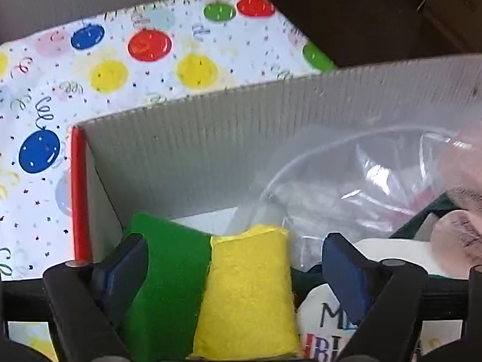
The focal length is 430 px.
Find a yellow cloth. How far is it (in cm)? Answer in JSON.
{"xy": [247, 319], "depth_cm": 16.1}
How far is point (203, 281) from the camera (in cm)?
20.0
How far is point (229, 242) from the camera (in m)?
0.218
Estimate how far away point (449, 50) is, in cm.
160.4
